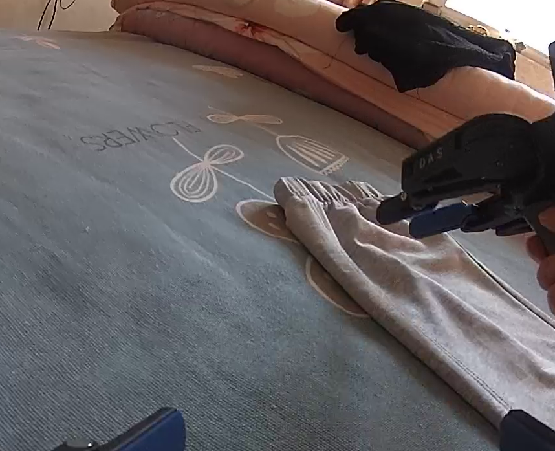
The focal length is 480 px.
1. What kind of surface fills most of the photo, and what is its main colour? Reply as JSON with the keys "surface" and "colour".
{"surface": "bed sheet", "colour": "blue-grey"}
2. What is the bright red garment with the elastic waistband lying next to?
The garment is grey, not red; it's beside printed flower designs.
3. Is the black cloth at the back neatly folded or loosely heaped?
Loosely heaped
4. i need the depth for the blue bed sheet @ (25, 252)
22.9 cm
